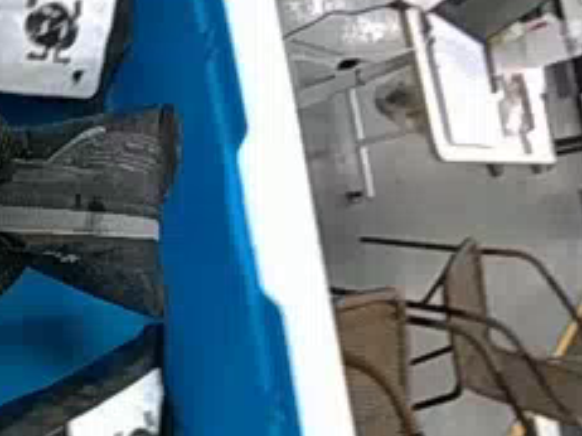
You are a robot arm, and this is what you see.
depth from camera for point x=406, y=84
Report lengths in feet. Digits only.
4.7
depth from camera for point x=177, y=263
Report lengths in feet. Digits only.
0.9
depth from camera for point x=537, y=374
Report lengths in feet. Digits only.
5.2
